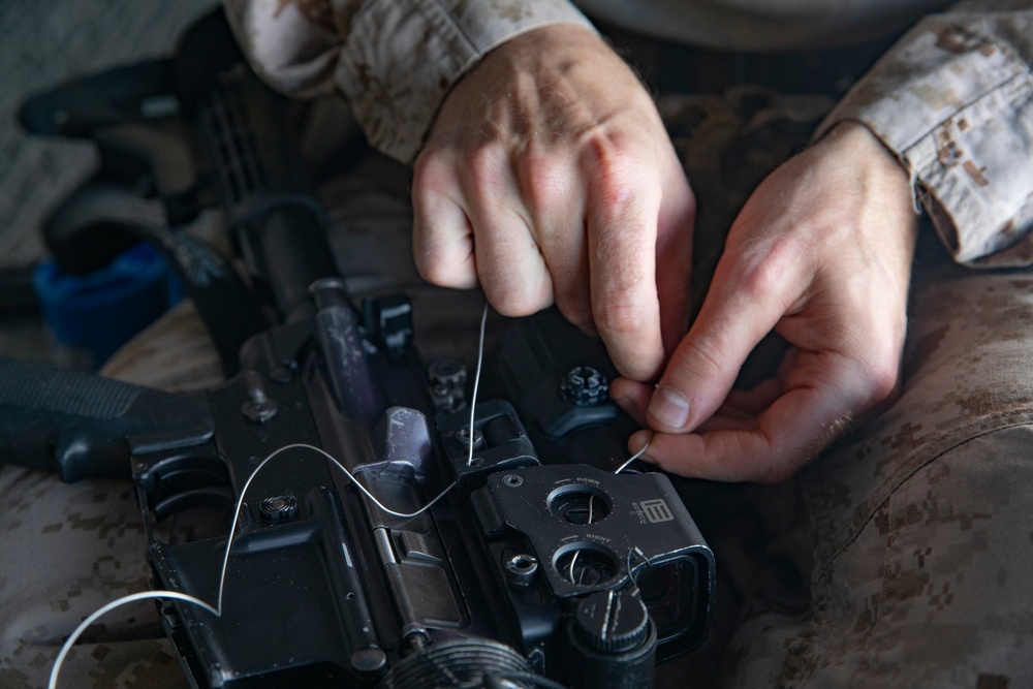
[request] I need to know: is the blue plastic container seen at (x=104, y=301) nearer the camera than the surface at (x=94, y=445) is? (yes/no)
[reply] No.
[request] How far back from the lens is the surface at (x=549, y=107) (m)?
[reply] 0.401 m.
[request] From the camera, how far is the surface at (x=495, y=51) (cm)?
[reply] 43.3 cm.
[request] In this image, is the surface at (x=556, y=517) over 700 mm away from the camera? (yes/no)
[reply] No.
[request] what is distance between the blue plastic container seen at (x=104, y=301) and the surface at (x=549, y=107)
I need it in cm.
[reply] 37.0 cm.
